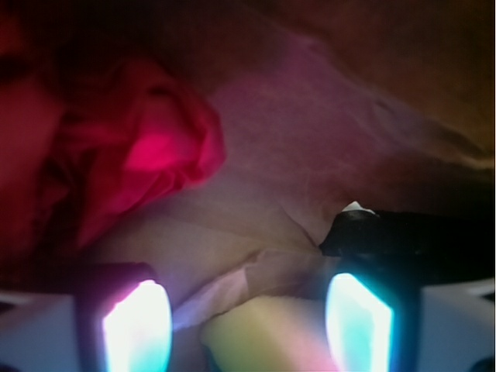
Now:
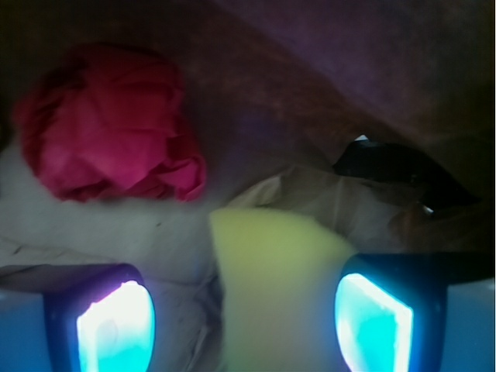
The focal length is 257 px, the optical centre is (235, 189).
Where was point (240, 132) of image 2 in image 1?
[197, 201]
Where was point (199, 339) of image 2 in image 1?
out of view
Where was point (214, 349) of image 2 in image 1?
out of view
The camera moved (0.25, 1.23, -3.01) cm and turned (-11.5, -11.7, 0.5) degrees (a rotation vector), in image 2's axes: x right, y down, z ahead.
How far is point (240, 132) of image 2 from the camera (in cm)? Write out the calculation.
Same point in image 1: (197, 201)
Lens distortion: small
Corrected for the turn = (197, 201) rotated by (11.5, 11.7, -0.5) degrees = (250, 149)
Disparity in y = 149 - 132 = 17 px
Pixels from centre = 149 - 189 = -40 px
Depth = (focal length * move down - pixels from centre * move ahead) / disparity = (257 * 1.23 - (-40) * (-3.01)) / 17 = (316.11 - 120.4) / 17 = 195.71 / 17 = 11.5 cm
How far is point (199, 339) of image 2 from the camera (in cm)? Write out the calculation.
Same point in image 1: out of view, so can't triangulate
Estimated depth ~ 10.5 cm
